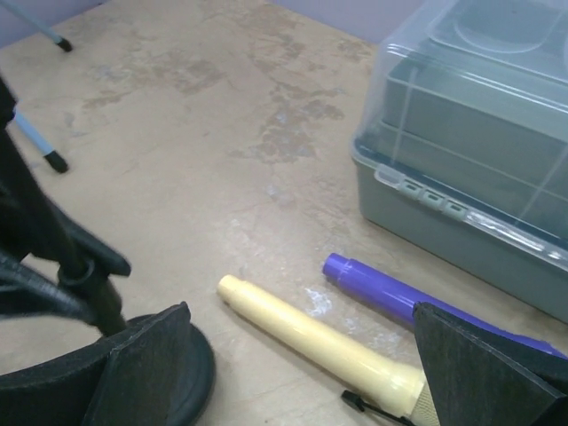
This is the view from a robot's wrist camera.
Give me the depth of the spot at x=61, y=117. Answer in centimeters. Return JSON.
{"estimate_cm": 59.8}
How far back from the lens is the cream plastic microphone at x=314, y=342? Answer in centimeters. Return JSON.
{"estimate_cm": 33.4}
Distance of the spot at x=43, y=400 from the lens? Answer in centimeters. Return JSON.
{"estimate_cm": 6.5}
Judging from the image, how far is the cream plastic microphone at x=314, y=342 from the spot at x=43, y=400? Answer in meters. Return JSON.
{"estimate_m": 0.289}
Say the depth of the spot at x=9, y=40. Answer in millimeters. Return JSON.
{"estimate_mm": 744}
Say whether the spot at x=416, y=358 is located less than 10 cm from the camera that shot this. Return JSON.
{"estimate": false}
